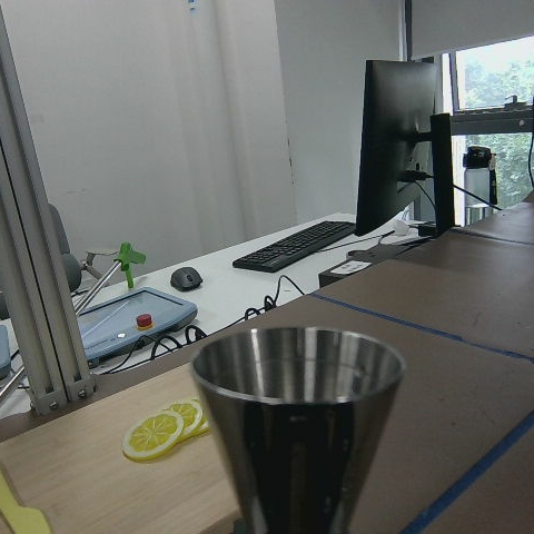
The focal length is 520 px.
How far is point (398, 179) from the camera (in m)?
1.113
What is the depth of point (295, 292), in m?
1.138
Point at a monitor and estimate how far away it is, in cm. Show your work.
Position in the image: (403, 127)
Endpoints: (405, 206), (413, 63)
Apparent size = sqrt((413 - 405)^2 + (206 - 63)^2) = 143 px
Actual size ≈ 30.4 cm
Distance = focal length * actual size / apparent size = 520 * 30.4 / 143 = 110.5 cm
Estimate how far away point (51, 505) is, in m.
0.412
